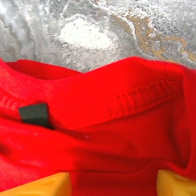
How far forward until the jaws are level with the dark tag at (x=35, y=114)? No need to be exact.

The approach-axis offset between the TCP and the dark tag at (x=35, y=114) is 27 mm.

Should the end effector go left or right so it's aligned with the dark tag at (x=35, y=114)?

Compared with the jaws, the dark tag at (x=35, y=114) is off to the left.

